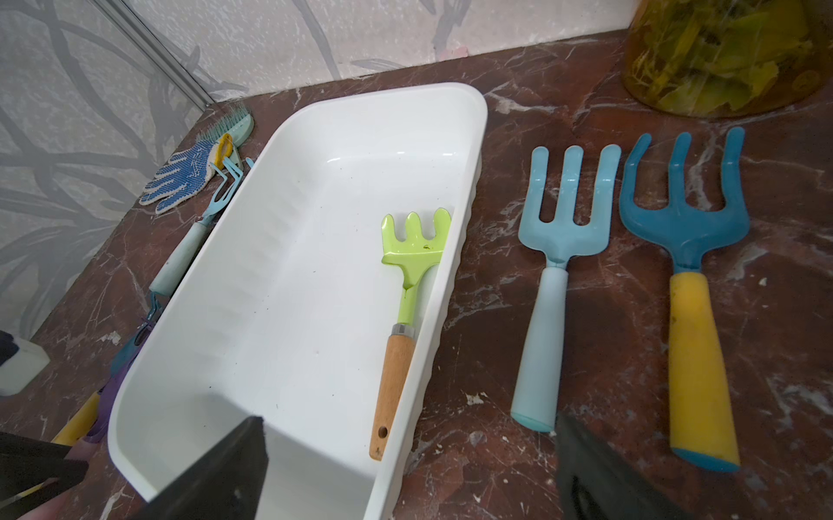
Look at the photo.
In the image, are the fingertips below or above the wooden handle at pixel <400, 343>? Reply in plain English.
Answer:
In the image, the fingertips are below the wooden handle at pixel <400, 343>.
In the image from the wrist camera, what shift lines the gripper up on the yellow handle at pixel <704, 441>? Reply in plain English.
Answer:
The planar move that aligns the end effector with the yellow handle at pixel <704, 441> is 6 inches to the right and 2 inches down.
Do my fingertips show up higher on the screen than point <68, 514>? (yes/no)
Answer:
Yes.
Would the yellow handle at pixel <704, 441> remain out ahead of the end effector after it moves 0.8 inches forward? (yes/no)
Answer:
Yes
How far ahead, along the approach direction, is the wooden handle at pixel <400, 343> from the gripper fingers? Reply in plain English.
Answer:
For the fingertips to be even with the wooden handle at pixel <400, 343>, the arm must advance 4 inches.
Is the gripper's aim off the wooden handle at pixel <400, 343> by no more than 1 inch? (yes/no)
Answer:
No
